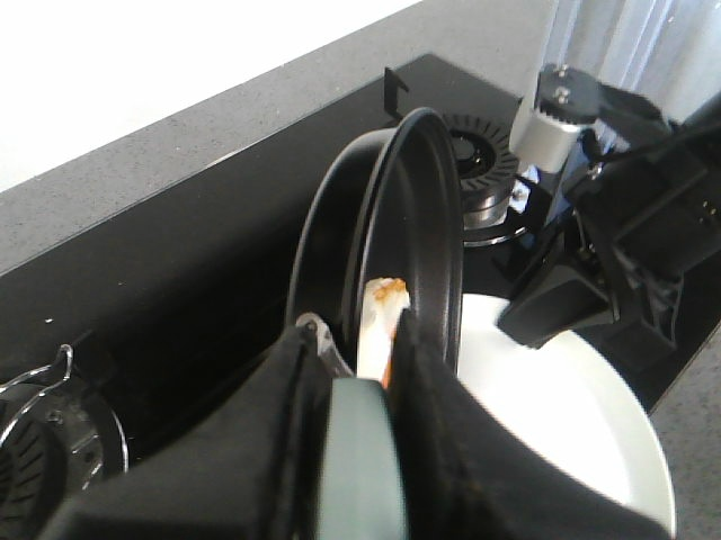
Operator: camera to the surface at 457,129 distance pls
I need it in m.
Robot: 0.531
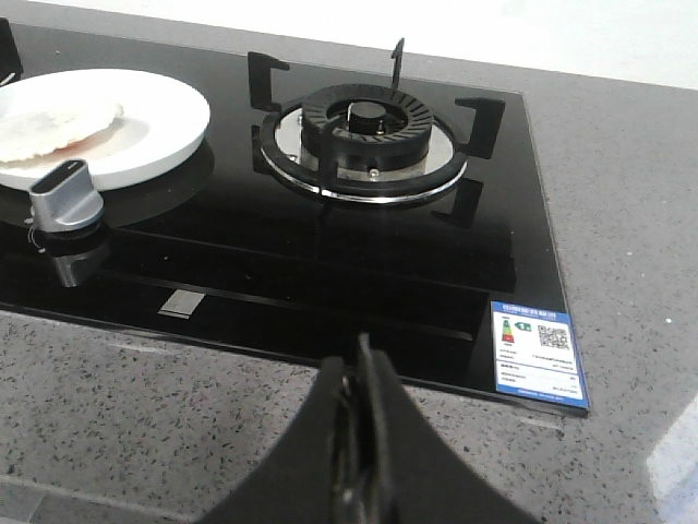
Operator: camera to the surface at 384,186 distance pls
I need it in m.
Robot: 0.394
